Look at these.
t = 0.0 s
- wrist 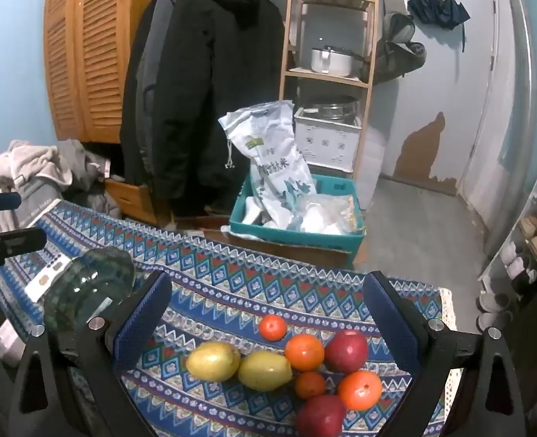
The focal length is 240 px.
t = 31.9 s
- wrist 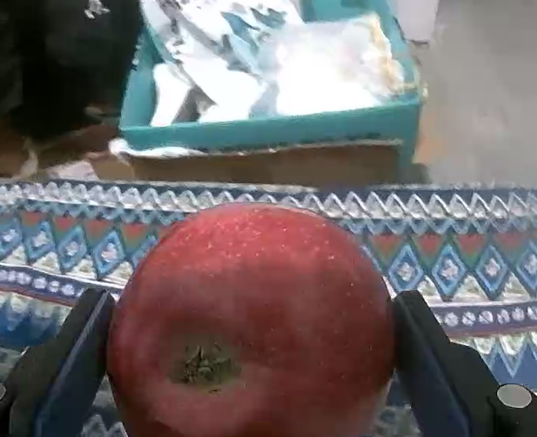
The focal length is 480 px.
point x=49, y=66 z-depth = 68.9 cm
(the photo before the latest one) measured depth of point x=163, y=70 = 52.4 cm
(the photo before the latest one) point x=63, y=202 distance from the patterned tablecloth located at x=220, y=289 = 63.0 cm
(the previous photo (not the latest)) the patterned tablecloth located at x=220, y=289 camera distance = 43.0 cm
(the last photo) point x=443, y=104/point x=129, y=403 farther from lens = point x=443, y=104
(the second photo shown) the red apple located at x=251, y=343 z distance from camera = 8.3 cm
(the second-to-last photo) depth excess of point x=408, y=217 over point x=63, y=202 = 65.1 cm
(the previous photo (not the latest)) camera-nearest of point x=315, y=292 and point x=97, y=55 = point x=315, y=292
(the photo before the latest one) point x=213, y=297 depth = 41.8 cm
